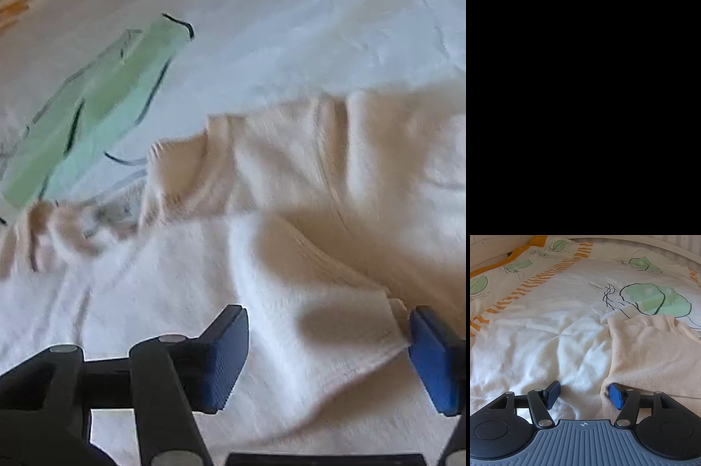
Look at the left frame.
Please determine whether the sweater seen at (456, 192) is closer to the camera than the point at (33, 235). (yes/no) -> Yes
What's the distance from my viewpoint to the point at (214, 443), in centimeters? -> Approximately 18.3 centimeters
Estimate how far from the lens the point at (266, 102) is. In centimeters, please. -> Approximately 30.7 centimeters
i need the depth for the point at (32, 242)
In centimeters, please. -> Approximately 35.3 centimeters
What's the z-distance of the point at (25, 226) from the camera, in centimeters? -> Approximately 36.1 centimeters
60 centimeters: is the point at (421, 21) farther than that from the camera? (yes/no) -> No
